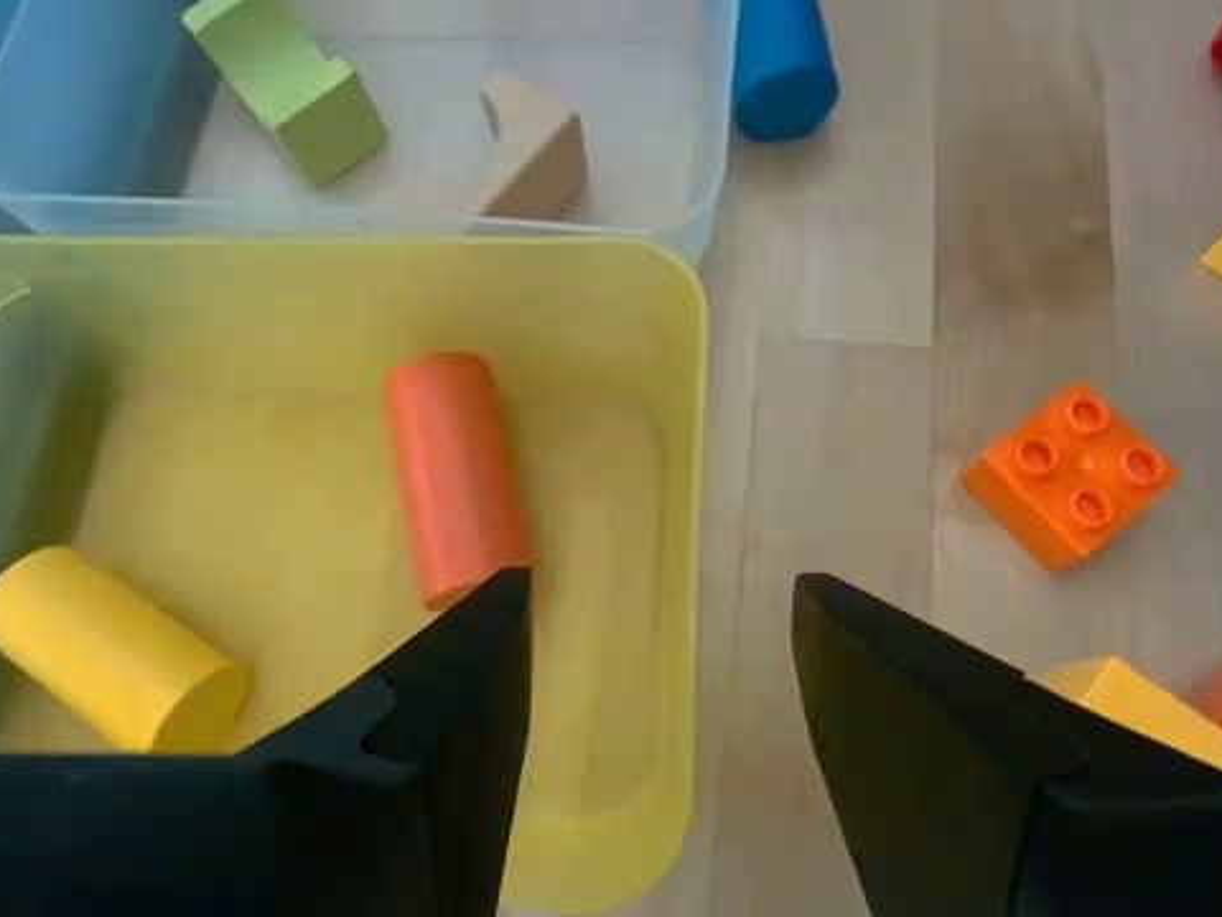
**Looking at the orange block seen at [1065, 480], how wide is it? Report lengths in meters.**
0.036 meters

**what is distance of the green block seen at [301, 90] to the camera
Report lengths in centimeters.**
24.4 centimeters

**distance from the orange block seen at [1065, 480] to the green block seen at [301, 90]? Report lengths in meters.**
0.233 meters

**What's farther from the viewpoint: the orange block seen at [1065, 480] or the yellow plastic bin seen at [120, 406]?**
The yellow plastic bin

